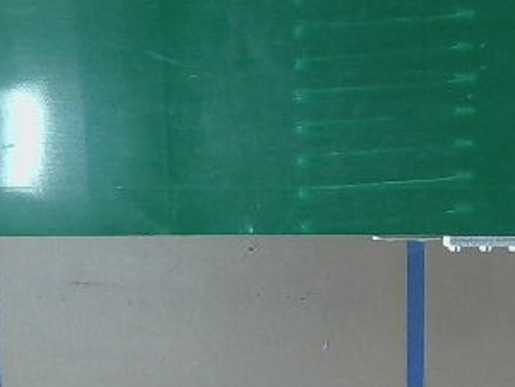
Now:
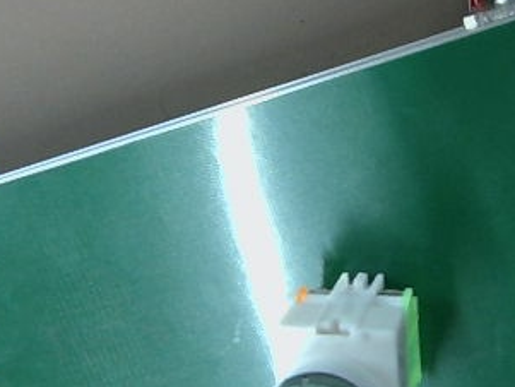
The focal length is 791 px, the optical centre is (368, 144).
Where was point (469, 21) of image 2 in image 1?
out of view
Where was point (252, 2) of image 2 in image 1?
out of view
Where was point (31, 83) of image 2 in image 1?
out of view
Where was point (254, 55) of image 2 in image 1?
out of view
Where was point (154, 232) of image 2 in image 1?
out of view
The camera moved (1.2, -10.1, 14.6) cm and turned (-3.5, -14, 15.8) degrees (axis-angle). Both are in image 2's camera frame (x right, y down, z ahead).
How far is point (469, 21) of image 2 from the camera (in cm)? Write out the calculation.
Match in image 1: out of view, so can't triangulate
Estimated depth ≈ 19.8 cm
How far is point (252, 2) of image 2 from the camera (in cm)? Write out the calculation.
Match in image 1: out of view, so can't triangulate
Estimated depth ≈ 27.4 cm
